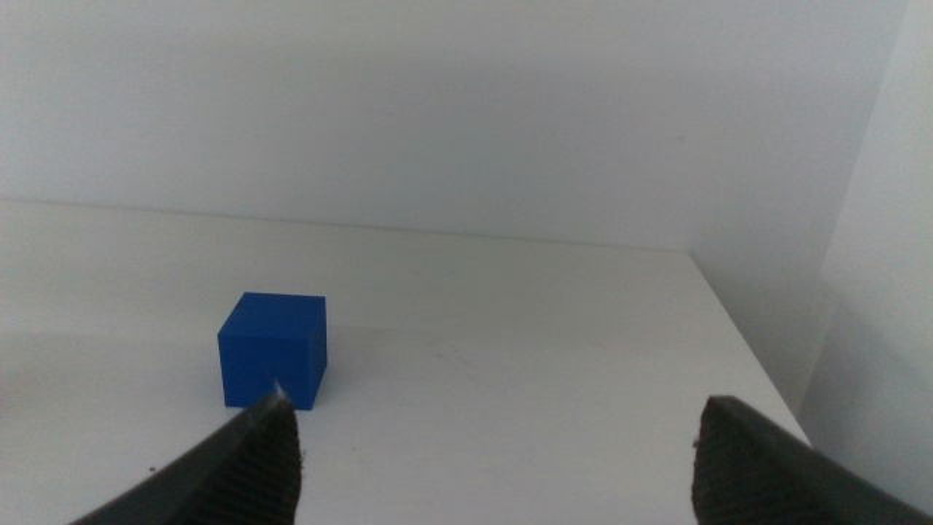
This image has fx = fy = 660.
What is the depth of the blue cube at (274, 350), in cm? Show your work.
True span ≈ 6.3 cm
Endpoints: (218, 348), (325, 352)
Apparent span = √((325 − 218)² + (352 − 348)²) = 107 px
Depth = focal length × true span ÷ apparent span = 660 × 6.3 ÷ 107 = 38.9 cm
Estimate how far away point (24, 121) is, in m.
0.628
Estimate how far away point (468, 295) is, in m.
0.542
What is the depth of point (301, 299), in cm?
41.2
